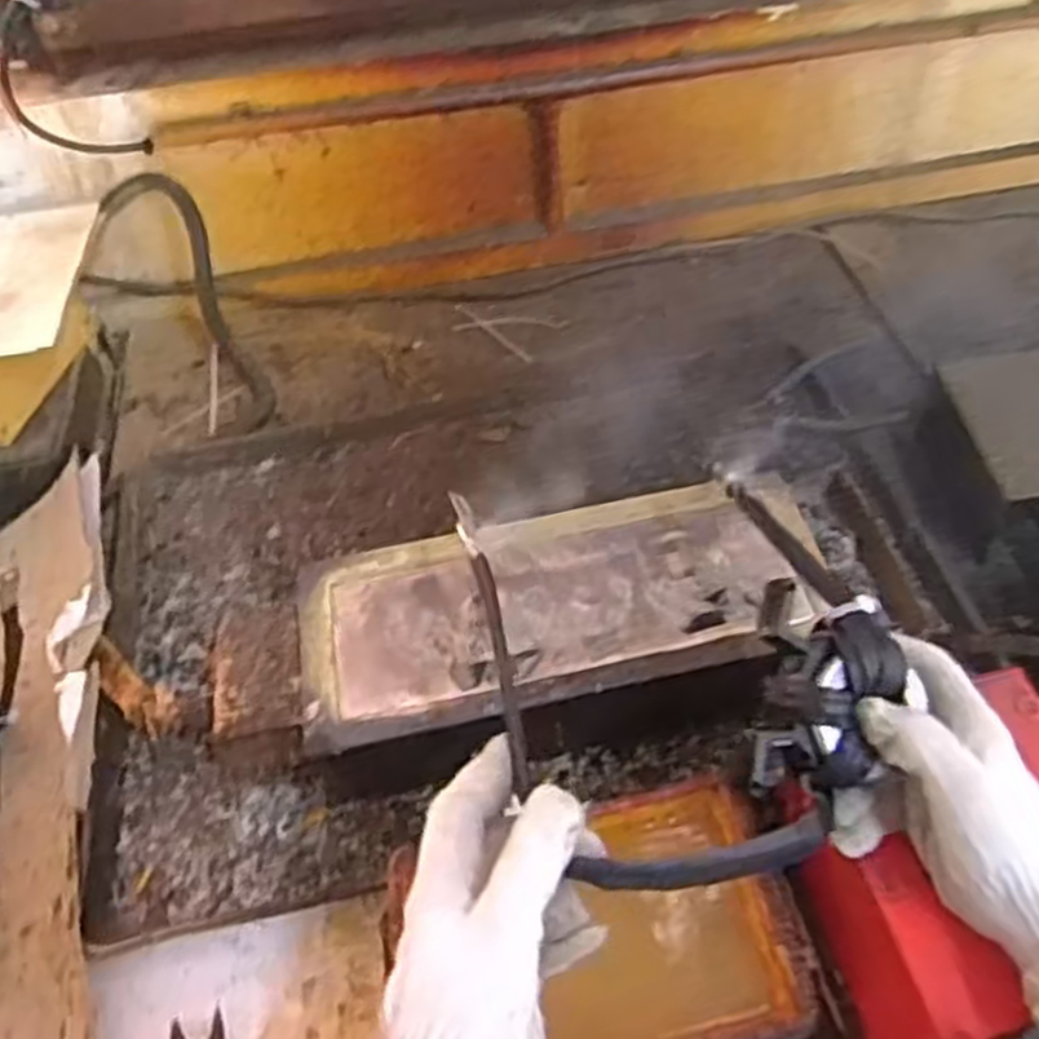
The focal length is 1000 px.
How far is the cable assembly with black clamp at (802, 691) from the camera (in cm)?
50.7
